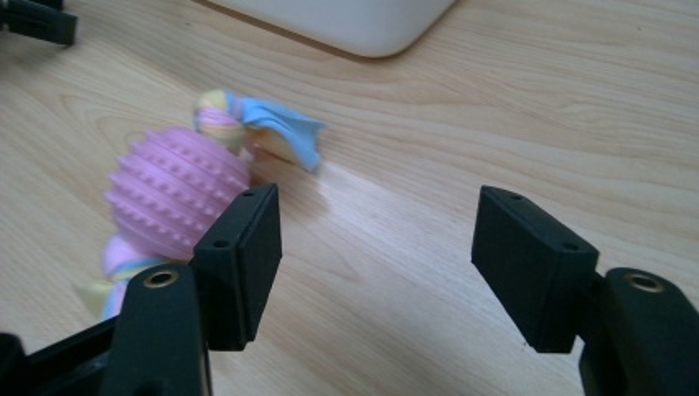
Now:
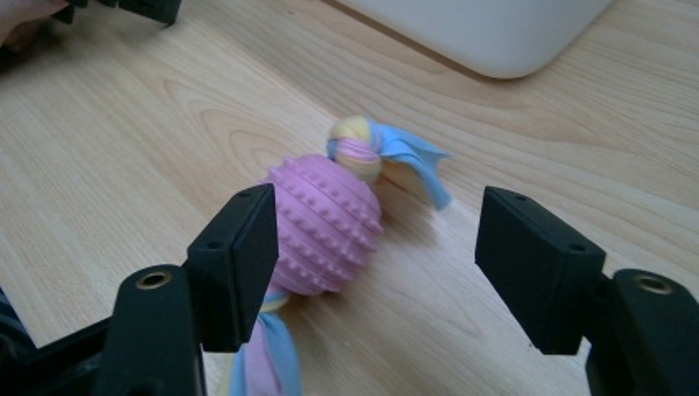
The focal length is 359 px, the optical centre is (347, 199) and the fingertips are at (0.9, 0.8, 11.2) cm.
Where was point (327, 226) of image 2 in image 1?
[190, 189]
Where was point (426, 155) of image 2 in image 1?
[296, 124]
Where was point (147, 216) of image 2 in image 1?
[38, 221]
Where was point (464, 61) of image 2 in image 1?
[340, 45]
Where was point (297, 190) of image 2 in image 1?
[158, 159]
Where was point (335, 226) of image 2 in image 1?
[198, 188]
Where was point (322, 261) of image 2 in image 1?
[189, 222]
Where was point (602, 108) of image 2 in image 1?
[467, 72]
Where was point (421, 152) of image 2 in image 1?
[289, 120]
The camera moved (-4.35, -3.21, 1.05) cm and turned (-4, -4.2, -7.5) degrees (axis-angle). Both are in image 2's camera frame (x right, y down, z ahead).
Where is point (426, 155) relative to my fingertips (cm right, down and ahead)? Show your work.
Match in image 1: (296, 124)
Lens distortion: small
Without the rotation = (296, 124) rotated by (4, 4.2, 7.5) degrees = (334, 94)
Disparity in x = 334 - 426 = -92 px
Pixels from centre = 334 - 347 = -13 px
Depth = (focal length * move right - pixels from centre * move ahead) / disparity = (359 * (-4.35) - (-13) * 1.05) / (-92) = (-1561.65 - (-13.65)) / (-92) = -1548 / (-92) = 16.8 cm
Right of the camera = (x - centre x) * depth / focal length = (426 - 347) * 16.8 / 359 = 3.7 cm
Down from the camera = (y - centre y) * depth / focal length = (155 - 199) * 16.8 / 359 = -2.1 cm
Offset = (right, down, depth) - fingertips = (3.7, -2.1, 16.8) - (0.9, 0.8, 11.2) = (2.8, -2.9, 5.6) cm
Between the fingers? no
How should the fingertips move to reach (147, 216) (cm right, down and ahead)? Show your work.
Match in image 1: (38, 221)
Lens distortion: small
Without the rotation = (38, 221) rotated by (4, 4.2, 7.5) degrees = (82, 159)
Disparity in x = 82 - 147 = -65 px
Pixels from centre = 82 - 347 = -265 px
Depth = (focal length * move right - pixels from centre * move ahead) / disparity = (359 * (-4.35) - (-265) * 1.05) / (-65) = (-1561.65 - (-278.25)) / (-65) = -1283.4 / (-65) = 19.7 cm
Right of the camera = (x - centre x) * depth / focal length = (147 - 347) * 19.7 / 359 = -11.0 cm
Down from the camera = (y - centre y) * depth / focal length = (216 - 199) * 19.7 / 359 = 0.9 cm
Offset = (right, down, depth) - fingertips = (-11.0, 0.9, 19.7) - (0.9, 0.8, 11.2) = (-11.9, 0.1, 8.5) cm
Between the fingers? no
